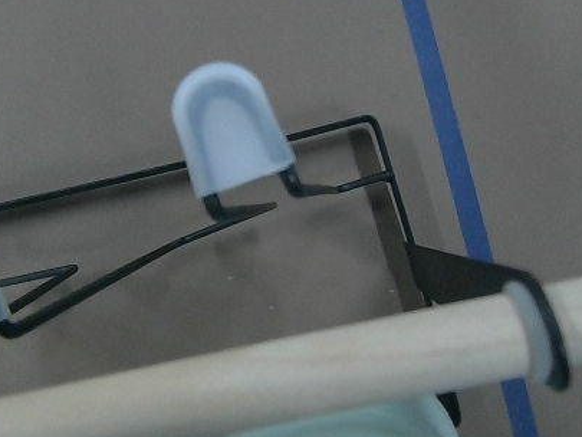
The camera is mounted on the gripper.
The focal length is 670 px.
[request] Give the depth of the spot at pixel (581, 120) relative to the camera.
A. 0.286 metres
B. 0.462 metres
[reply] A. 0.286 metres
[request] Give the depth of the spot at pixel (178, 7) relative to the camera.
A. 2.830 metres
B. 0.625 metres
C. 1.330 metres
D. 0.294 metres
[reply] D. 0.294 metres
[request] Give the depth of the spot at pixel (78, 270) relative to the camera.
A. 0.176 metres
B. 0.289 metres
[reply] B. 0.289 metres
